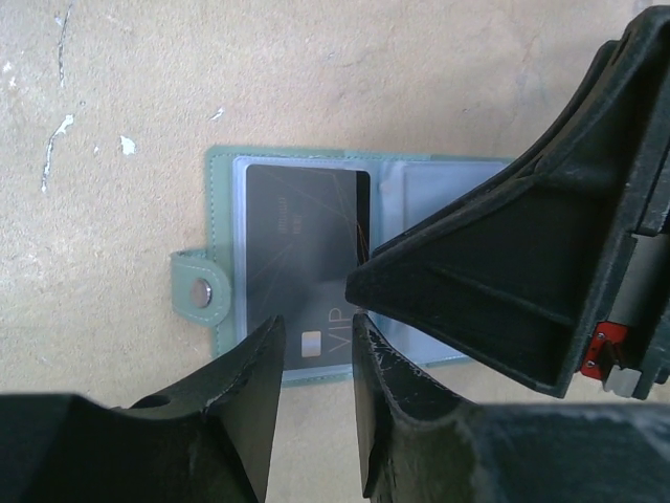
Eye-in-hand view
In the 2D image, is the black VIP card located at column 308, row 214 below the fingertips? no
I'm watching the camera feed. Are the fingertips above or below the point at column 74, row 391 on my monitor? above
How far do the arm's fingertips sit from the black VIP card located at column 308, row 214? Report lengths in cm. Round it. roughly 5 cm
